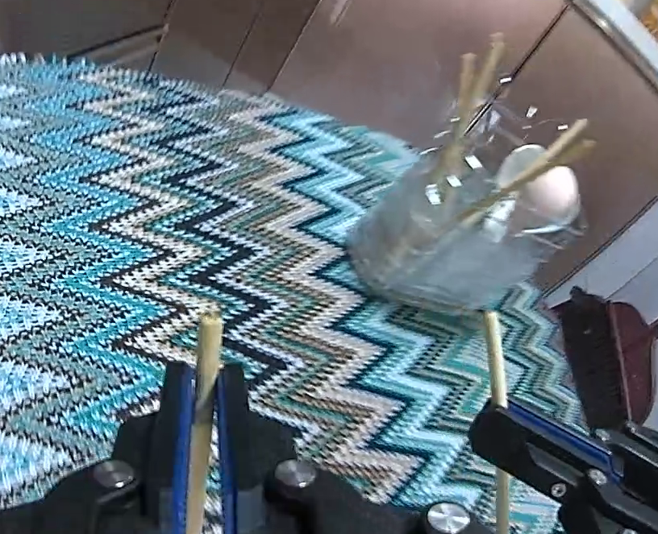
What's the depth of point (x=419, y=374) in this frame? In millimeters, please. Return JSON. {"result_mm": 353}
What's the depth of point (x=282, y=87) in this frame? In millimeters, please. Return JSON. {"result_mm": 1177}
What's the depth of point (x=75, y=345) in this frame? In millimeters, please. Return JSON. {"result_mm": 229}
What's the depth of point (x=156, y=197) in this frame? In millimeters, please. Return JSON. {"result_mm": 311}
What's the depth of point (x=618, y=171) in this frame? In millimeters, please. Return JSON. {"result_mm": 985}
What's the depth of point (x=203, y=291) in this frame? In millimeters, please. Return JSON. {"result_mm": 292}
